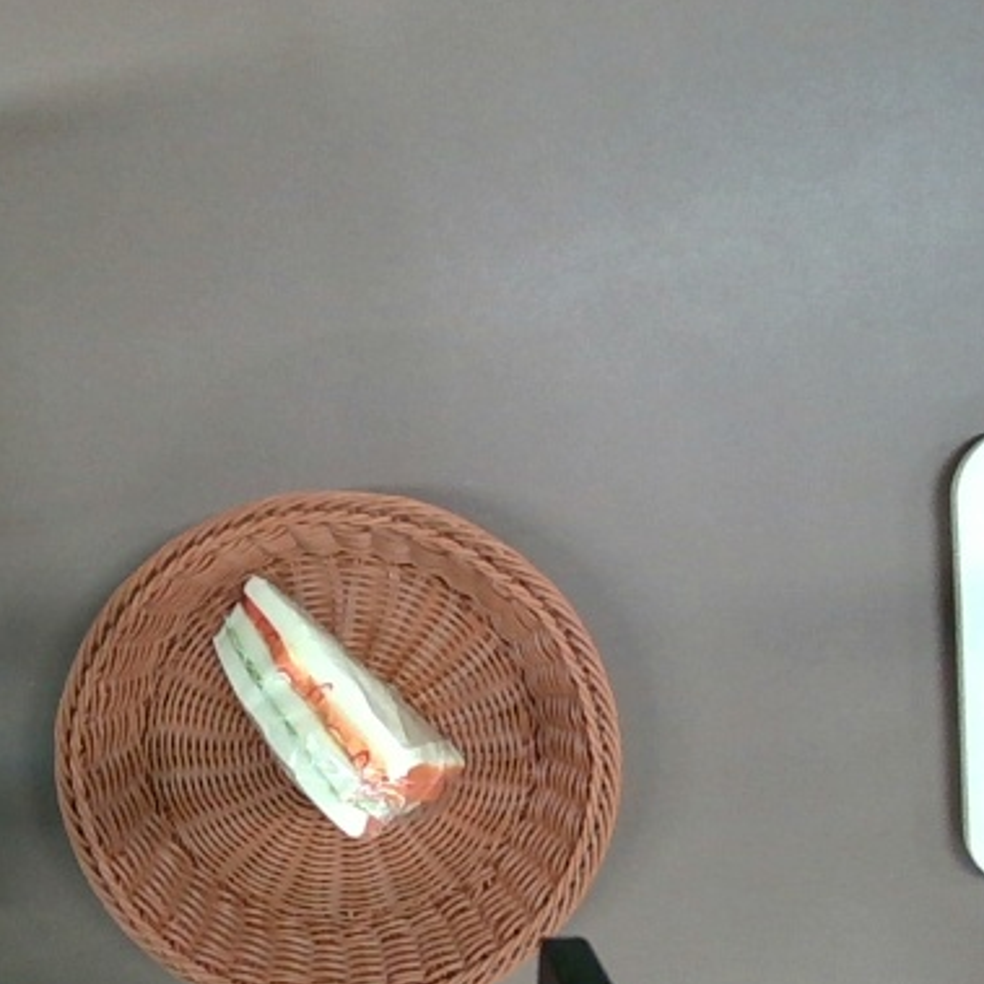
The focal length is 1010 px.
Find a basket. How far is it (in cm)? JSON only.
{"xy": [162, 842], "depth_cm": 56.5}
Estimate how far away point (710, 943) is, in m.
0.598
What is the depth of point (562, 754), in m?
0.539
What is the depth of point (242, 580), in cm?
53.7
